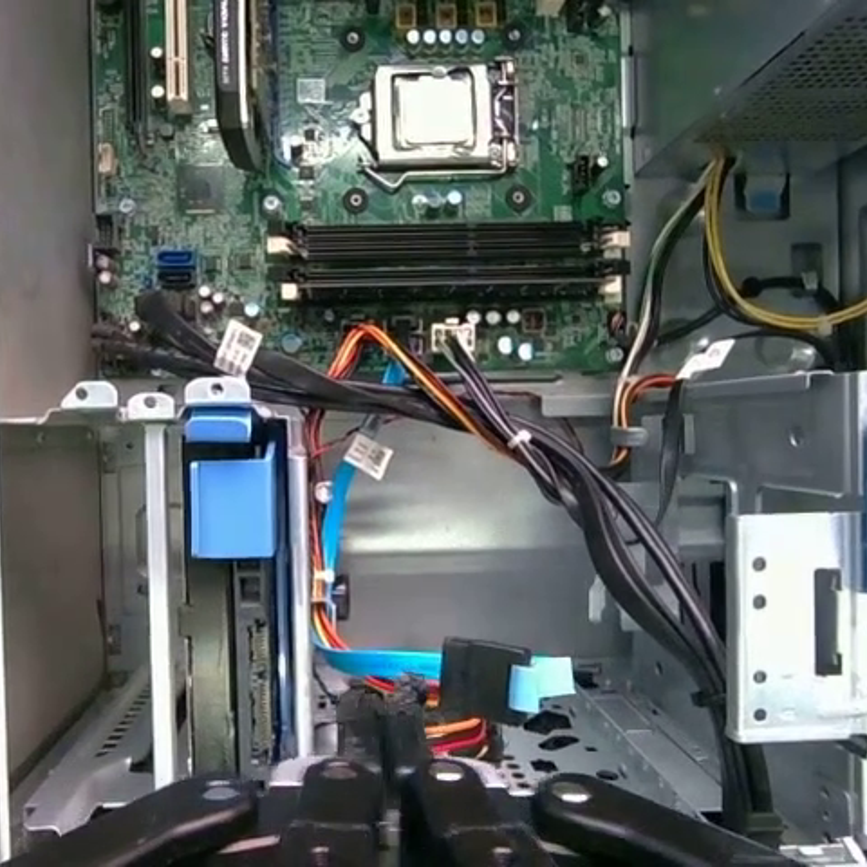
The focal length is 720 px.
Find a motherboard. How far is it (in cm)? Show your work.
Location: (318, 167)
Endpoints: (96, 186), (625, 186)
Apparent size = 625 − 96 = 529 px
True size ≈ 24.4 cm
Distance = focal length × true size / apparent size = 720 × 24.4 / 529 = 33.2 cm
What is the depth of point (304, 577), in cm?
20.2
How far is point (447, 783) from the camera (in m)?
0.111
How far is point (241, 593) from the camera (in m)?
0.196
